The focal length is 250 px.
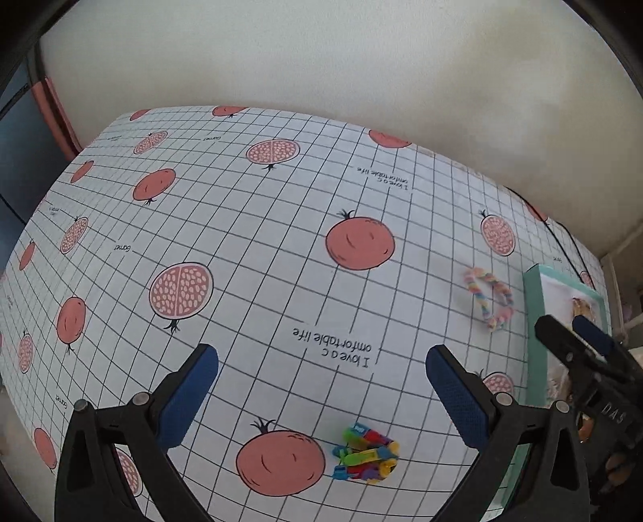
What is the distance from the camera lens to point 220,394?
175 millimetres

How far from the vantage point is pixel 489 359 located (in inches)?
7.70

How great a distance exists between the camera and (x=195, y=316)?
201 mm

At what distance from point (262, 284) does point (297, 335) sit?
5.7 centimetres

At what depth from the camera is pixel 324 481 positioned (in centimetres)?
14.7

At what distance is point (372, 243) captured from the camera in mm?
244

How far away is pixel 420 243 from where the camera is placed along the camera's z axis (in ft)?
0.815

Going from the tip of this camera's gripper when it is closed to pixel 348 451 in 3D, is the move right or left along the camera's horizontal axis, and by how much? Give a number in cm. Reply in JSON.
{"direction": "right", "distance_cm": 2.1}

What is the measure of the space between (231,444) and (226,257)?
6.78 inches

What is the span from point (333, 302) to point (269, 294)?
0.057 m

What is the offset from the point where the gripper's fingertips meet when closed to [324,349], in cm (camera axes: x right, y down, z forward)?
(0.4, 2.5, 6.7)

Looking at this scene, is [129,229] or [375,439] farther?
[129,229]

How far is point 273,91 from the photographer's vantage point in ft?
1.262

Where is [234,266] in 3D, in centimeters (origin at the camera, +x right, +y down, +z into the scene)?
(-8.2, -0.9, 22.5)

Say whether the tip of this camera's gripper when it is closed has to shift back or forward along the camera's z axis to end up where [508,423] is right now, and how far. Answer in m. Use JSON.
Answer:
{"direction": "back", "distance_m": 0.083}

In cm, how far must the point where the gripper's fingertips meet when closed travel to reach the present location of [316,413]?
8.5

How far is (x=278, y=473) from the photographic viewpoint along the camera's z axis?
0.149 meters

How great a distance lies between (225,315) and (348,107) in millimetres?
412

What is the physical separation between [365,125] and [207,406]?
1.611 feet

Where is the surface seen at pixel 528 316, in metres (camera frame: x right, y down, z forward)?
(0.248, 0.048, 0.214)

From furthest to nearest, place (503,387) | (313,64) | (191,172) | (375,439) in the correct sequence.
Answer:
1. (313,64)
2. (191,172)
3. (503,387)
4. (375,439)

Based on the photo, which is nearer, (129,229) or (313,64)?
(129,229)

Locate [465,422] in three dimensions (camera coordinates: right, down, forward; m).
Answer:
(0.051, 0.051, 0.065)

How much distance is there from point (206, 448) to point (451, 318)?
25.2 centimetres

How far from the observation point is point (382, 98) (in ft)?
1.120

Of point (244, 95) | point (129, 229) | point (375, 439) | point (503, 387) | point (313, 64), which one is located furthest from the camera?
point (244, 95)
